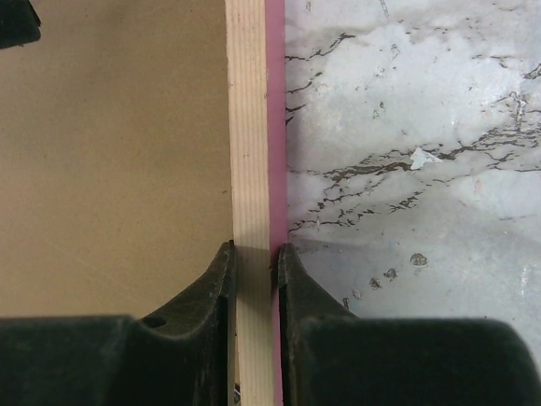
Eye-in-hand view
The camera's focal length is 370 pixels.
camera depth of point (x=335, y=36): 13.3 centimetres
point (x=458, y=326) camera depth: 3.3 centimetres
point (x=332, y=162) depth: 14.2 centimetres
direct distance point (x=458, y=326)–point (x=423, y=255): 11.0 centimetres
point (x=423, y=255) distance to camera: 13.5 centimetres
point (x=416, y=197) depth estimate: 13.2 centimetres
camera range to point (x=212, y=189): 15.2 centimetres
